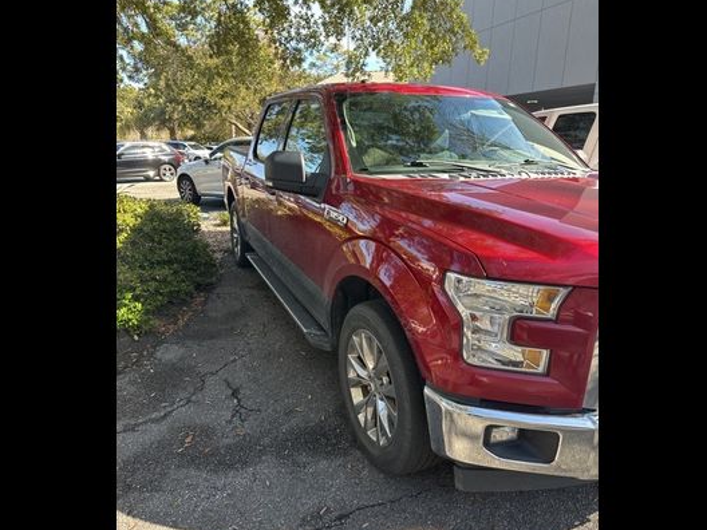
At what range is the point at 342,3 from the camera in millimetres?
6221

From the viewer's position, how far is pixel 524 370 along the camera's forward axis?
68.1 inches

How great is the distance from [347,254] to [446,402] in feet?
3.27

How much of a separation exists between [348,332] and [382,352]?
0.31m

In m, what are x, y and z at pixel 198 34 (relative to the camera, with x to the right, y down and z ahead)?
(-3.64, -5.43, 11.56)

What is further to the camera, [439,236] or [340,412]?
[340,412]

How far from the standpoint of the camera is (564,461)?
5.64 ft

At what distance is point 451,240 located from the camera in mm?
1866

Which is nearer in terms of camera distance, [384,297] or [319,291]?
[384,297]

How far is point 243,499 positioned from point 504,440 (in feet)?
4.18

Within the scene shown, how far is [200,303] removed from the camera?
4.91m

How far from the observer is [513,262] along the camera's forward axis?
1.71 m

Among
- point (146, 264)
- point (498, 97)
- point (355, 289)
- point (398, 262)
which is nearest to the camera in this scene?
point (398, 262)

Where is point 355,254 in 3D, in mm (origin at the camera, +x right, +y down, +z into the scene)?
(10, -50, 2450)

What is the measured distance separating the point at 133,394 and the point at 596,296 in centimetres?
299

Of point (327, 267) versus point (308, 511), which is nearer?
point (308, 511)

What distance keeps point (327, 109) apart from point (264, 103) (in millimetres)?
2153

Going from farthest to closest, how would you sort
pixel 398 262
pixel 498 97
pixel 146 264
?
pixel 146 264 → pixel 498 97 → pixel 398 262

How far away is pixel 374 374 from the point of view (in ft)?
7.75

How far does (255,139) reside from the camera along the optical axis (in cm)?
517

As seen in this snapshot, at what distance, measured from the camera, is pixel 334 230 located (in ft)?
8.93

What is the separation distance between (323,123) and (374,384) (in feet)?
5.88

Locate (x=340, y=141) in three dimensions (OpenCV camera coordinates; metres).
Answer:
(-0.08, -0.75, 2.95)
